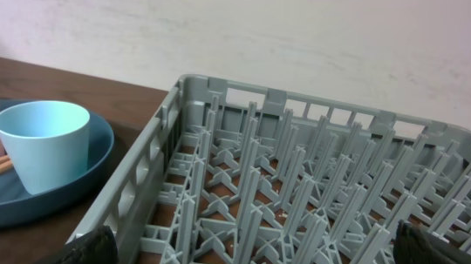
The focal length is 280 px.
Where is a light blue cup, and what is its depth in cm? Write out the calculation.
Pixel: (40, 126)
Endpoints: (34, 101), (68, 182)
Apparent size = √((68 - 34)² + (182 - 101)²) = 88 px
Actual size ≈ 8.9 cm
Distance = focal length · actual size / apparent size = 280 · 8.9 / 88 = 28.3 cm
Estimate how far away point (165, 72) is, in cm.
58.3
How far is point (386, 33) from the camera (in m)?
0.528
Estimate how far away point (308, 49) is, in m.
0.549
